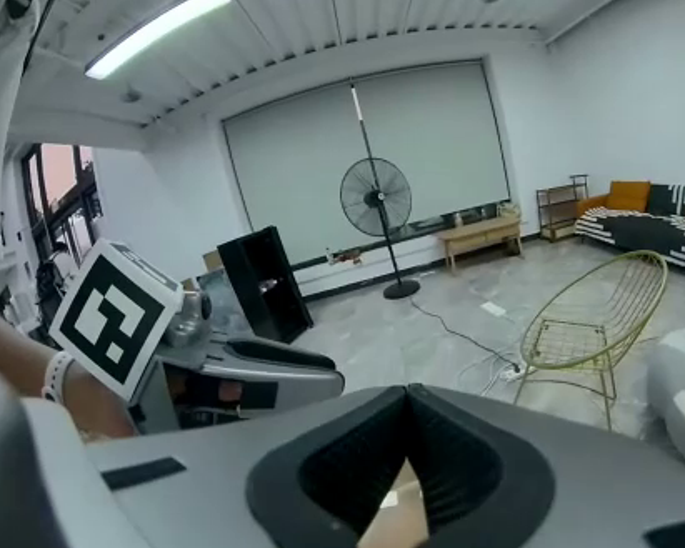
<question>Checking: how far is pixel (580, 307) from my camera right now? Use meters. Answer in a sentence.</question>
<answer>Pixel (580, 307) lies at roughly 1.3 m from the camera.</answer>
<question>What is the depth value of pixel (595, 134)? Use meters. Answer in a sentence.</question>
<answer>Measured from the camera, pixel (595, 134) is 1.8 m away.</answer>
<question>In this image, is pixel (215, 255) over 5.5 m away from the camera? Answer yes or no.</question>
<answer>no</answer>
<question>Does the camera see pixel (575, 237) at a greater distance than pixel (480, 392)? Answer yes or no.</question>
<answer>yes</answer>
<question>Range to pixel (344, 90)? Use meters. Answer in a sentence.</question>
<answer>The camera is separated from pixel (344, 90) by 2.8 m.</answer>
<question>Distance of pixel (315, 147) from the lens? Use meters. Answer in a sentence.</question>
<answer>From where the picture was taken, pixel (315, 147) is about 3.0 m away.</answer>
